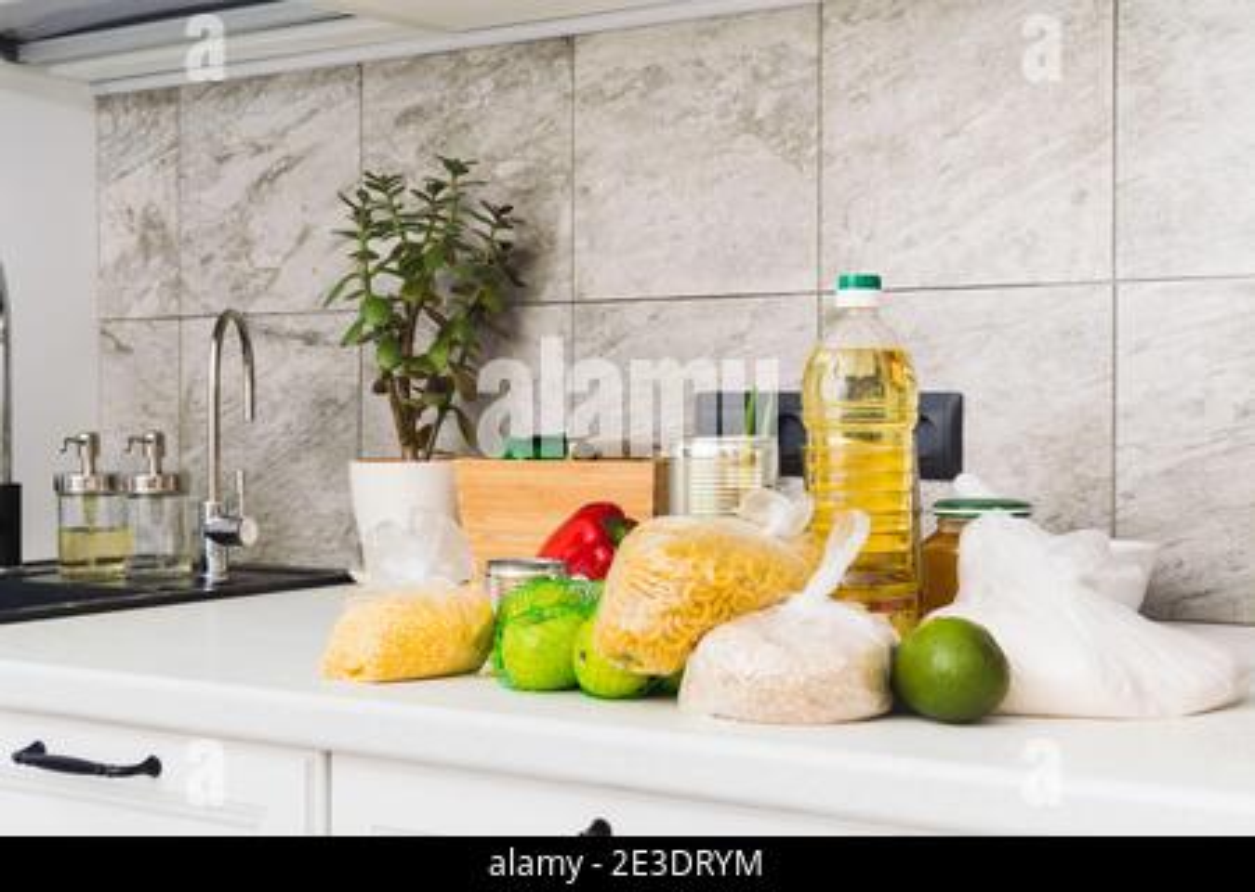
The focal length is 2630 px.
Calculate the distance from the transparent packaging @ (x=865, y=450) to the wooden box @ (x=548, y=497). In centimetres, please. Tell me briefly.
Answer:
Around 47 cm.
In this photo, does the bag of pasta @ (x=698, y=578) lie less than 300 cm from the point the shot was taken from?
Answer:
yes
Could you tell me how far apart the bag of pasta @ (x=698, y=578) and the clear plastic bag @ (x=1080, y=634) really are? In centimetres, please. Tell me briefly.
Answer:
Roughly 29 cm.
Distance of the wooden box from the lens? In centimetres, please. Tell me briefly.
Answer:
Roughly 257 cm from the viewpoint.
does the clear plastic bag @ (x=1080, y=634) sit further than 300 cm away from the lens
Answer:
no
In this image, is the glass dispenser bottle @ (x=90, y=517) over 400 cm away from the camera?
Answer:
no
